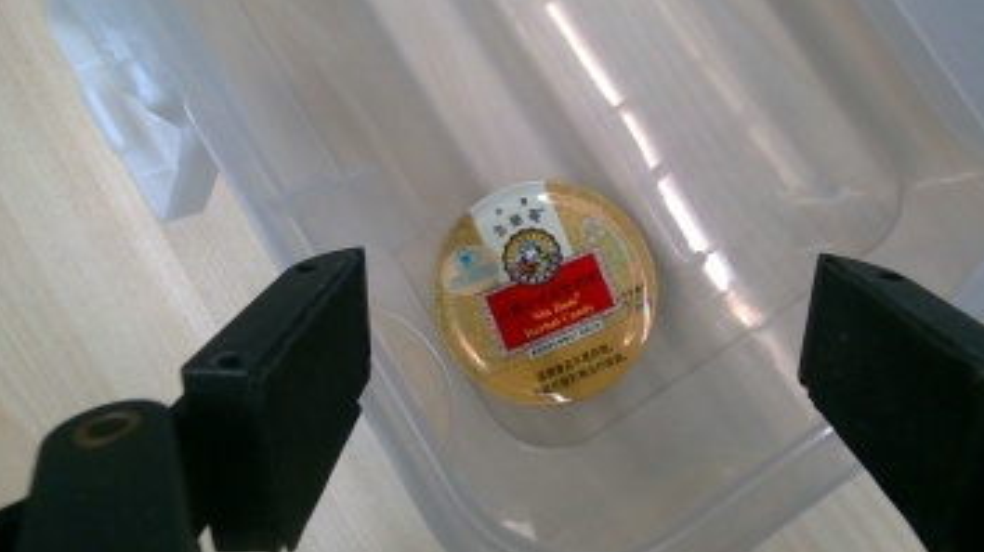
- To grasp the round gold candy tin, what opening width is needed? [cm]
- 6.8 centimeters
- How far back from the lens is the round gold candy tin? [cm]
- 18.6 centimeters
